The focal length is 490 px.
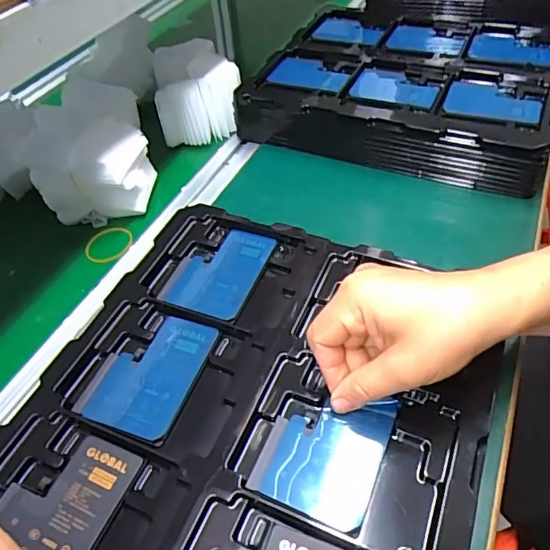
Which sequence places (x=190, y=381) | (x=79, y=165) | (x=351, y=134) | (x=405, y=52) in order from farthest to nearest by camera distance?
(x=405, y=52), (x=351, y=134), (x=79, y=165), (x=190, y=381)

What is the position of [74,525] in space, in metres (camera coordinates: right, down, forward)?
(-0.112, 0.140, 0.275)

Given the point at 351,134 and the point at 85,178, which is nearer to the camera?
the point at 85,178

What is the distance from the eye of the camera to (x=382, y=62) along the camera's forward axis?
0.576 metres

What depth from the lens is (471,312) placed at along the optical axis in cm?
26.4

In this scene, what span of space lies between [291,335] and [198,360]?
0.219 feet

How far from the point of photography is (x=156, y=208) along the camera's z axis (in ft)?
1.632

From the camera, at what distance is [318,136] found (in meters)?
0.521

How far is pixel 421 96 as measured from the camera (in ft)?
1.734

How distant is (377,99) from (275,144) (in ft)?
0.389

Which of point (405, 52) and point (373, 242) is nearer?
point (373, 242)

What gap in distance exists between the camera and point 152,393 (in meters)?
0.328

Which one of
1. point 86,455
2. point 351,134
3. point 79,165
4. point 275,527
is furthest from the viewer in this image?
point 351,134

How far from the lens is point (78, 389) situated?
0.331 m

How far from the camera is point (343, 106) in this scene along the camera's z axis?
504mm

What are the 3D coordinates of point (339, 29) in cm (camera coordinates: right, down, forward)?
(8.4, -32.2, 64.8)

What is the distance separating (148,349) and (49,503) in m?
0.111

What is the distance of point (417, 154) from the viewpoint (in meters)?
0.479

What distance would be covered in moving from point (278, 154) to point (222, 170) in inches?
2.56

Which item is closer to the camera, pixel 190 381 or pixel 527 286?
pixel 527 286

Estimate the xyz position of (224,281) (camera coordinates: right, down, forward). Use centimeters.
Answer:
(-4.0, 0.5, 38.8)

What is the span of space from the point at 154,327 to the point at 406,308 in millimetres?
188

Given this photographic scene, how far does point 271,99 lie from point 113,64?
198 millimetres
